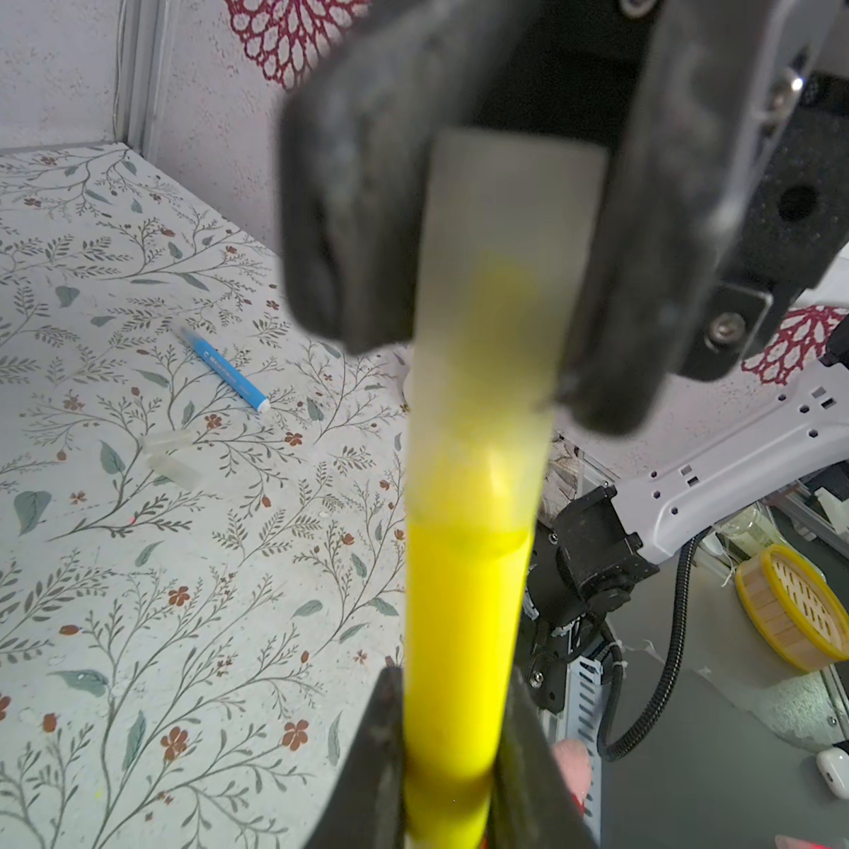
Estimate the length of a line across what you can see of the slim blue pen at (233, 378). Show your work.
Actual size ≈ 13.1 cm
Edges: (176, 324), (266, 409)
Size in pixels = √((266 − 176)² + (409 − 324)²) = 124 px
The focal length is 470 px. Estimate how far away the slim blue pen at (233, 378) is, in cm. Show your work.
Depth = focal length × actual size ÷ size in pixels = 470 × 13.1 ÷ 124 = 49.7 cm
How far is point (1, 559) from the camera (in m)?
0.298
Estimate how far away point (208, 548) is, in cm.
36.7
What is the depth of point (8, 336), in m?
0.393
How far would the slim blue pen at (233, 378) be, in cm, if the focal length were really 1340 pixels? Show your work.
Depth = focal length × actual size ÷ size in pixels = 1340 × 13.1 ÷ 124 = 141.6 cm
